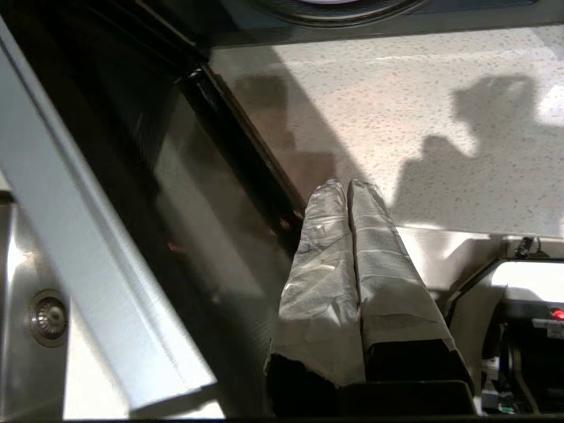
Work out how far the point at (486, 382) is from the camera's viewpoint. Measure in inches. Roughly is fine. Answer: 35 inches
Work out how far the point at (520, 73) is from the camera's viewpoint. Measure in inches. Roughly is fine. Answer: 14 inches
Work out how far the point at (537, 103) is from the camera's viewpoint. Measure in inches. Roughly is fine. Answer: 13 inches
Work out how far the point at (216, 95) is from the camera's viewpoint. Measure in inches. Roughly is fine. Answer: 18 inches
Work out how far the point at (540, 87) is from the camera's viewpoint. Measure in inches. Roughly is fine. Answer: 13 inches
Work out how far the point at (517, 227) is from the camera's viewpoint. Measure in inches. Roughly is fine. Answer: 13 inches
